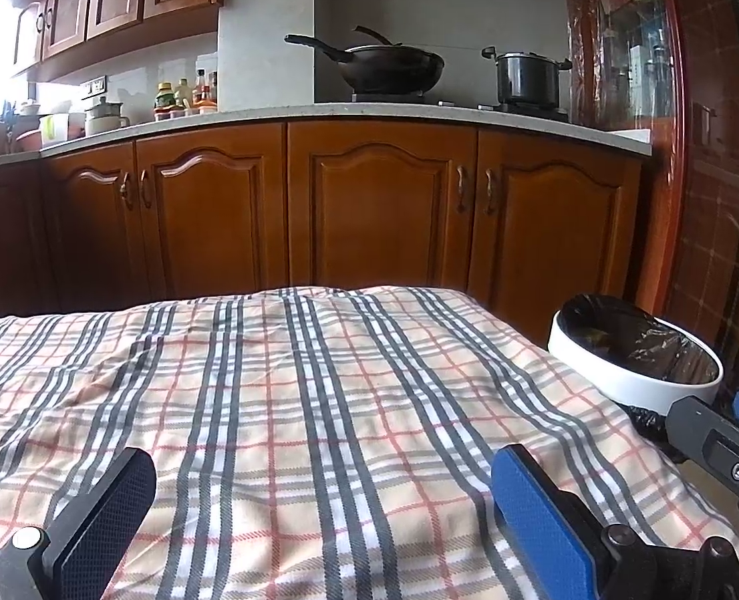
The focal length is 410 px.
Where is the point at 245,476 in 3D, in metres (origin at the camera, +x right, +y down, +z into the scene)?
(-0.070, 0.102, 0.216)

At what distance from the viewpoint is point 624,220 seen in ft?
3.01

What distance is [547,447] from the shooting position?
236 millimetres

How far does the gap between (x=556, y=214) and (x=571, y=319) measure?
628 millimetres

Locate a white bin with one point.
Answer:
(633, 365)

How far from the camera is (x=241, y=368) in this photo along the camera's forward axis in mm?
338

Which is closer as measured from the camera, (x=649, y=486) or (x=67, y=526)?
(x=67, y=526)

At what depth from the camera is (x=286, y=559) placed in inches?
6.26

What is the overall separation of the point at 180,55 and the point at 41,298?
112.4cm

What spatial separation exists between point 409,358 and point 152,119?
1.64 metres

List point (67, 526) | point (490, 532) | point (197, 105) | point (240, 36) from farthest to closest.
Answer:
point (197, 105)
point (240, 36)
point (490, 532)
point (67, 526)

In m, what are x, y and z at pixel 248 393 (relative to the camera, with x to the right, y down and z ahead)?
(-0.092, 0.071, 0.303)

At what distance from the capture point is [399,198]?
97.1 centimetres

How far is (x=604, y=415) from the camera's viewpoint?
266 mm

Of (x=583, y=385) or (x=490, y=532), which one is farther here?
(x=583, y=385)

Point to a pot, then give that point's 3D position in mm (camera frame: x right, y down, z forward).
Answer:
(526, 73), at (472, -665, 1019)

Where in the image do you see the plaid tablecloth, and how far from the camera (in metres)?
(319, 393), 0.307 metres

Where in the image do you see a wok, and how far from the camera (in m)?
[385, 63], 1.019 m

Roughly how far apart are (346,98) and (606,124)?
92.0 cm

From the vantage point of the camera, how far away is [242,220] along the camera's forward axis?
40.47 inches

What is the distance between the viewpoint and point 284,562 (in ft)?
0.51
